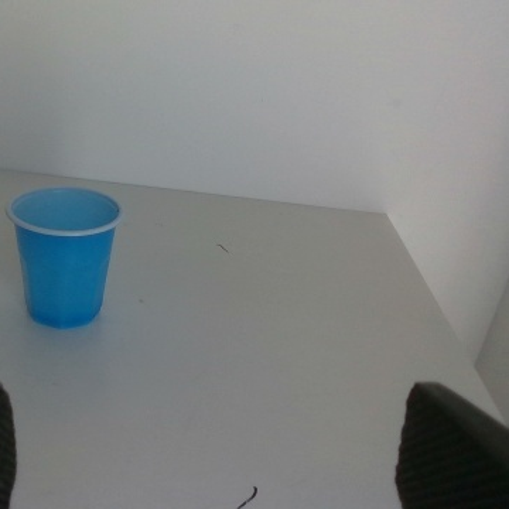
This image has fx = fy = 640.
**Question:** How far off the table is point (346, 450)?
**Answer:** 0 cm.

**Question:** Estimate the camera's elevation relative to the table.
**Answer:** 24 cm.

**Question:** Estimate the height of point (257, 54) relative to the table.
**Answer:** 14 cm.

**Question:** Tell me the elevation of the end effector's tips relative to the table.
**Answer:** 16 cm.

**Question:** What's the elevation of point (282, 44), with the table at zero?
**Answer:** 15 cm.

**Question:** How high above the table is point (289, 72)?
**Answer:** 13 cm.

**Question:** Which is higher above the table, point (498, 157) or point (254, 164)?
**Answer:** Point (498, 157).

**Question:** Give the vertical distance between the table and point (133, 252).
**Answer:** 0 cm.

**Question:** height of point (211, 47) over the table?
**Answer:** 14 cm.

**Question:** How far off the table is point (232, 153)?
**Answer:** 5 cm.

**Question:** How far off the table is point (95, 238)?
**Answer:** 7 cm.

